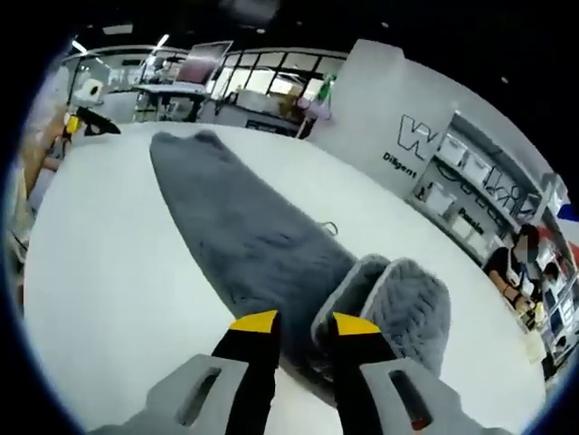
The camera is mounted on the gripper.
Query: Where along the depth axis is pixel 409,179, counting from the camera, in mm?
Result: 2167
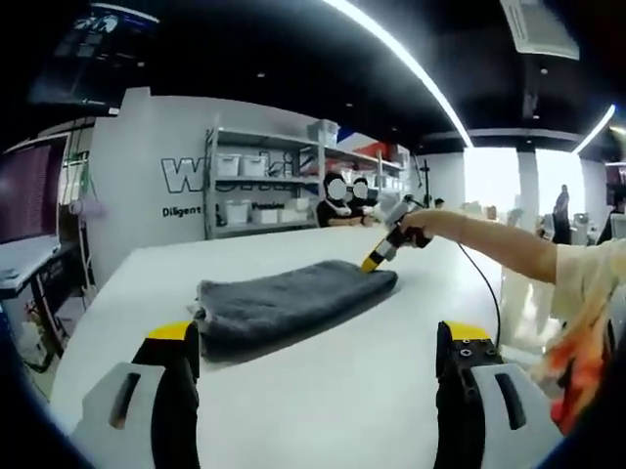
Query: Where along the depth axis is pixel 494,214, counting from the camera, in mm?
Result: 2762
